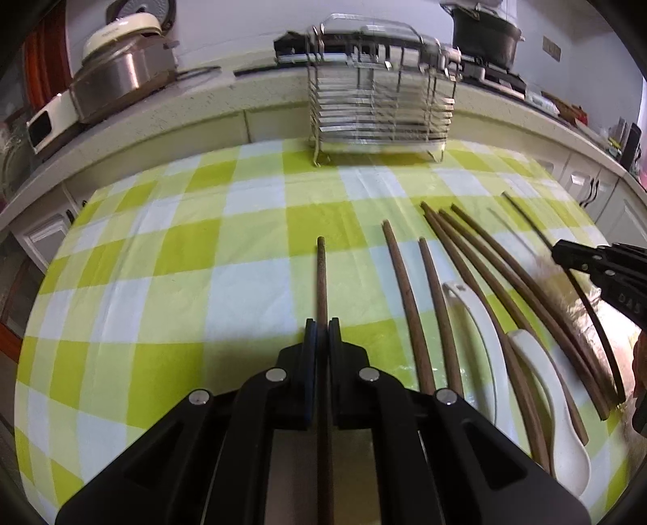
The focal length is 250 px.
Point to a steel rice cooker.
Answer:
[121, 77]

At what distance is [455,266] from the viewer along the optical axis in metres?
0.17

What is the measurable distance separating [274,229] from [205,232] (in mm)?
61

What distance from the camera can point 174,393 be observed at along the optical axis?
0.11m

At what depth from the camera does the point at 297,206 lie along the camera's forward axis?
0.687ft

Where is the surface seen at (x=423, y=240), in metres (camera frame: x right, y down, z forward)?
(0.075, -0.019, 0.177)

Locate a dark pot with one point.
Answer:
[486,36]

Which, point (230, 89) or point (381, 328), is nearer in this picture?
point (381, 328)

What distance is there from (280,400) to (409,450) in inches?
1.65

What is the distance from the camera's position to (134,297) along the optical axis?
0.15 m

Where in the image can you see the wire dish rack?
(379,105)

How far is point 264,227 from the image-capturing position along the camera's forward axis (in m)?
0.19

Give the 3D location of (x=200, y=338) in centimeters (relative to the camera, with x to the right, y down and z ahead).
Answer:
(-7.4, 4.4, 13.4)

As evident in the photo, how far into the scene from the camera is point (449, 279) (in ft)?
0.52

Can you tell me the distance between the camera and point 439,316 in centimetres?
13.9

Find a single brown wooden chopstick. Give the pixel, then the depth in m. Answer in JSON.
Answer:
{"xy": [322, 279], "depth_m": 0.159}

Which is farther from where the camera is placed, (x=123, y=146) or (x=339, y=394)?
(x=123, y=146)

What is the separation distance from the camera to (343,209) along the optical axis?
206 millimetres

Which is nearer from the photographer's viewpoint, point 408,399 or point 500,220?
point 408,399

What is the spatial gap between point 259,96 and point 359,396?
1.007 feet

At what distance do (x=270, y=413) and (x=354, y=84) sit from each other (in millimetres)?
310

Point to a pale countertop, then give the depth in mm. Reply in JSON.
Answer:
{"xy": [201, 101], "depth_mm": 227}
